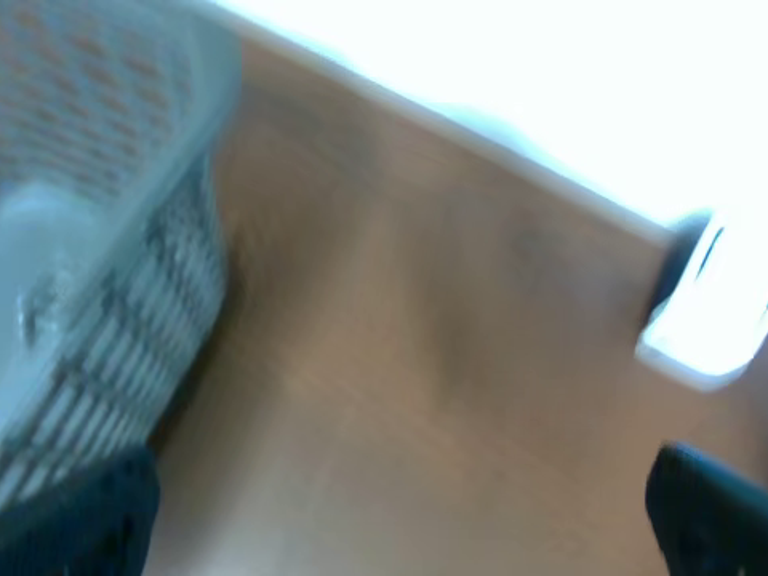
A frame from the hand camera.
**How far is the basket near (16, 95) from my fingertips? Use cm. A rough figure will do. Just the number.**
44

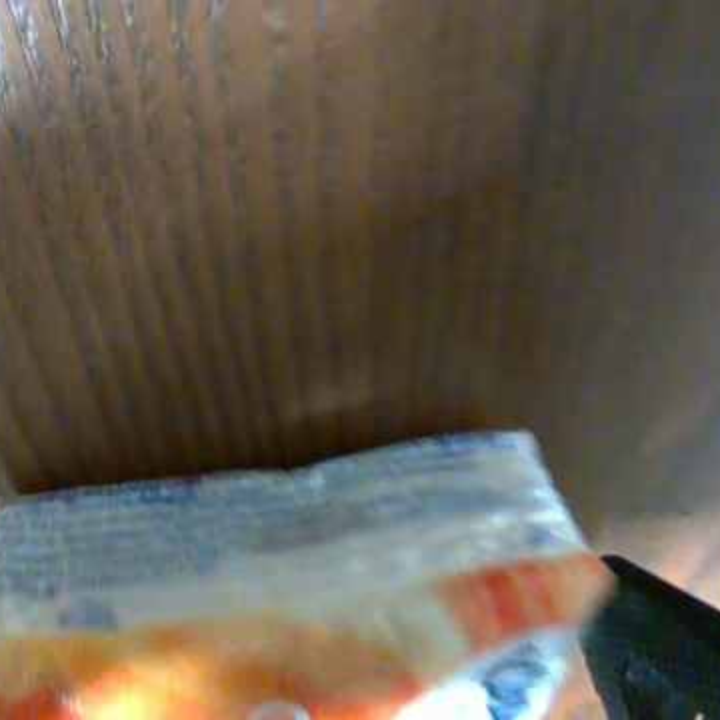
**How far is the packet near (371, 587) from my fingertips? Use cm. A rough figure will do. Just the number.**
3

